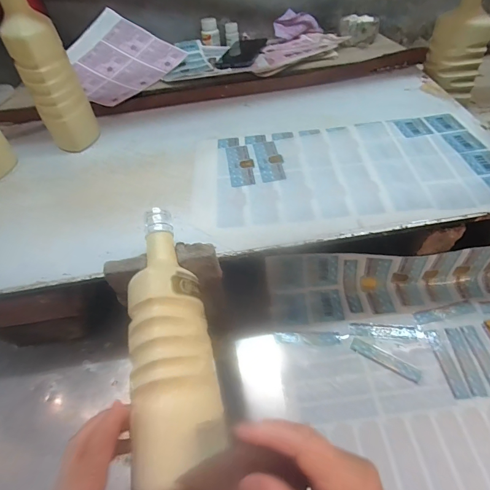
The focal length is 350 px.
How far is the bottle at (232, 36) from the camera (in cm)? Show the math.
Endpoints: (228, 22), (230, 47)
Actual size ~ 6.0 cm
Size in pixels = sqrt((230 - 228)**2 + (47 - 22)**2) = 25 px
Depth = focal length * actual size / size in pixels = 350 * 6.0 / 25 = 84.0 cm
